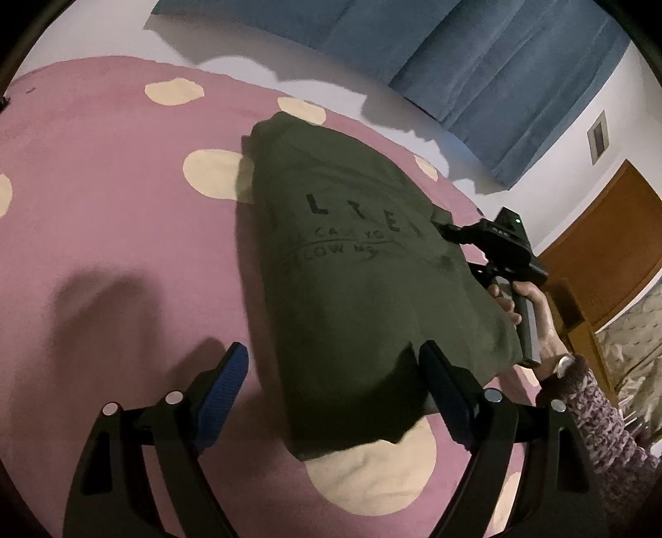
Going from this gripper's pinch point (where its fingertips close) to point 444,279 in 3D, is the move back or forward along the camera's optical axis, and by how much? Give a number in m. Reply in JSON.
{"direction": "forward", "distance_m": 0.039}

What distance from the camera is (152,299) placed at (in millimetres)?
119

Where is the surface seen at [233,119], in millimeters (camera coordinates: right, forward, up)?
(-138, 279, 214)

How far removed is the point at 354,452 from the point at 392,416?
5.8 cm

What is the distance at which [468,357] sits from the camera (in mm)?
147

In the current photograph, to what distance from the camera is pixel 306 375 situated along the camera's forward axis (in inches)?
4.20

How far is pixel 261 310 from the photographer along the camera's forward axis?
0.515ft

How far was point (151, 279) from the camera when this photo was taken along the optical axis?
0.124 meters

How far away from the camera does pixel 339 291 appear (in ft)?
0.387

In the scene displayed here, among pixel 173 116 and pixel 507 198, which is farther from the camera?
pixel 507 198

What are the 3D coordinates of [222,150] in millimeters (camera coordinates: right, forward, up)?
(-122, 234, 137)

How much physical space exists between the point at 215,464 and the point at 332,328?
91 millimetres

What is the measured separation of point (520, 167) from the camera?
2.798ft

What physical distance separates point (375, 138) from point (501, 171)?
742mm

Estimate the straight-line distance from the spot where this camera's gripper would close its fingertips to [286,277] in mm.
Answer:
42

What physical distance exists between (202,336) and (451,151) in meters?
1.081

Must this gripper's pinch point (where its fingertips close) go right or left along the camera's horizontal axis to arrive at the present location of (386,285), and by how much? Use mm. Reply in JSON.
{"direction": "right", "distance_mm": 26}

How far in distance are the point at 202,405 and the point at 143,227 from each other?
5.45 inches

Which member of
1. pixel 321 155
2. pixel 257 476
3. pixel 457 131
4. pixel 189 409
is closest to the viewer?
pixel 189 409

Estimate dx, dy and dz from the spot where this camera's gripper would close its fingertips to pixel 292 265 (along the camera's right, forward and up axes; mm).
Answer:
(-21, 1, 40)

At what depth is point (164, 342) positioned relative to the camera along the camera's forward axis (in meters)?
0.110

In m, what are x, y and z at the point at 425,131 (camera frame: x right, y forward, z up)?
(0.339, 0.780, 0.534)

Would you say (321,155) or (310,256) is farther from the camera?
(321,155)

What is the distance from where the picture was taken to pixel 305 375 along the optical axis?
10.7 centimetres

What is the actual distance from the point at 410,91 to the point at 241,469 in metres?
0.815

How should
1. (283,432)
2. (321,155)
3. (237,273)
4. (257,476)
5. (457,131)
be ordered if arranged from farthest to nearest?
(457,131) → (321,155) → (237,273) → (283,432) → (257,476)
